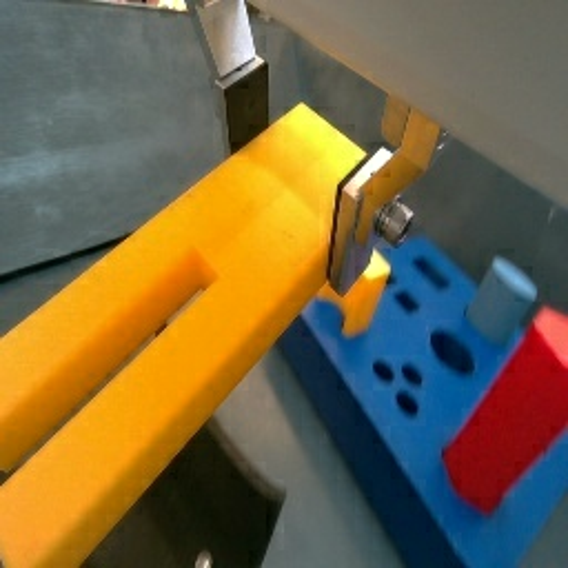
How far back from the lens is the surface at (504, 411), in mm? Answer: 202mm
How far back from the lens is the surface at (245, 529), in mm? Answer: 207mm
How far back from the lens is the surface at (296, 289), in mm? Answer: 111mm
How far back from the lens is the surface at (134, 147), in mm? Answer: 403mm
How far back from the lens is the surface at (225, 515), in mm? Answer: 221mm
